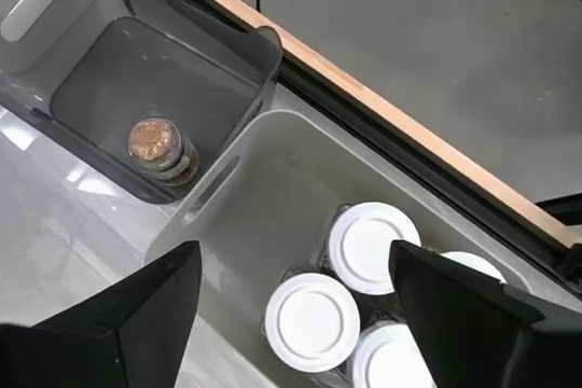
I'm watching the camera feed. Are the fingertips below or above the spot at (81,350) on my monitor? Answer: above
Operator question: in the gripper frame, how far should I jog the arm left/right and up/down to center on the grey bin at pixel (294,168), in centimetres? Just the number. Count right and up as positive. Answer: (1.2, -2.6)
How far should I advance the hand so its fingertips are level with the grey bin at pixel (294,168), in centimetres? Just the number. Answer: 18.5
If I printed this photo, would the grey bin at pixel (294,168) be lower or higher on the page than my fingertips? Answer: higher
